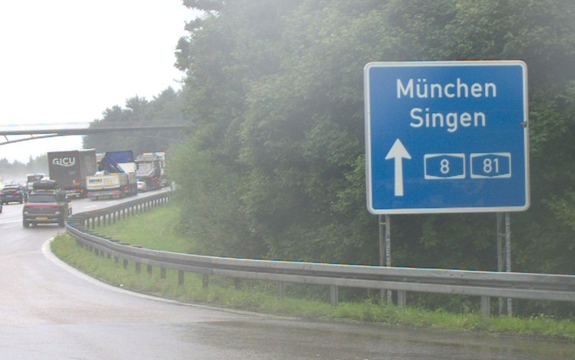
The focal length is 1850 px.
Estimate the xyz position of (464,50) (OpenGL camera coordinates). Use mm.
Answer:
(3070, 2234, -32483)

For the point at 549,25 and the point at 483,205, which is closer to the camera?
the point at 483,205

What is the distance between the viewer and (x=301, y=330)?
27.9 metres

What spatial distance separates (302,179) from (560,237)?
17.3 feet

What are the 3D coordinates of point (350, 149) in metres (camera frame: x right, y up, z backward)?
(1.13, 0.55, -33.45)

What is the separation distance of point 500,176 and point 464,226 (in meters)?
5.13

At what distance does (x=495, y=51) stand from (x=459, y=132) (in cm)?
417

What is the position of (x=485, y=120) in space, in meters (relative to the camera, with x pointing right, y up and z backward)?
(3.00, 0.89, -28.30)

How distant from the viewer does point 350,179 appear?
112 feet

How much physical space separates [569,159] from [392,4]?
185 inches

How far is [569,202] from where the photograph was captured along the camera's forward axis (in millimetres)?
31958

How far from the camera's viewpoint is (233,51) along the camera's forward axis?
168 ft

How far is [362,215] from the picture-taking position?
1370 inches

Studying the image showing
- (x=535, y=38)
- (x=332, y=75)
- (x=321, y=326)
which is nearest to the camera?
(x=321, y=326)

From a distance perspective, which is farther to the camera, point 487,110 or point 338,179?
point 338,179

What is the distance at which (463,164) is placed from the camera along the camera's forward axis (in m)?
28.2

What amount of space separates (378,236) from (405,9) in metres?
4.09

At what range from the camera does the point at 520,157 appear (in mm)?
28391

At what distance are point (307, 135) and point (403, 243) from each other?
2774 mm

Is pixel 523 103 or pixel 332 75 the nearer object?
pixel 523 103

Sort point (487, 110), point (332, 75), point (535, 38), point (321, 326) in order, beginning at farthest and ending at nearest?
1. point (332, 75)
2. point (535, 38)
3. point (487, 110)
4. point (321, 326)

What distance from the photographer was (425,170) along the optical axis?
2811 cm

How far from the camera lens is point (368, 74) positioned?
3319cm
